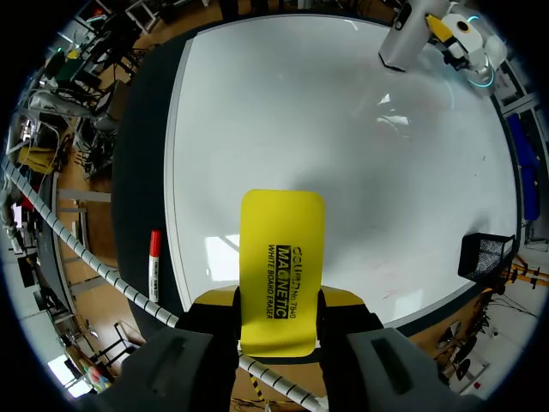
1. What depth would a depth sensor at the camera report for the spot at (357, 199)?
Maybe 19.4 cm.
2. Depth reading at the spot at (364, 130)?
Roughly 19.3 cm.
3. Who's farther from the camera here, the spot at (249, 240) or the spot at (196, 174)?
Looks like the spot at (196, 174).
4. Is the spot at (270, 315) at a shallower depth than the spot at (358, 76)?
Yes.
5. Estimate how far from the lens the spot at (247, 337) is.
Estimated at 8.4 cm.
6. Not the pixel distance, the real one: how far is the spot at (249, 240) from the spot at (357, 199)?
14.8 cm or so.
7. How far from the spot at (364, 130) is the spot at (196, 174)?
They're about 21.9 cm apart.
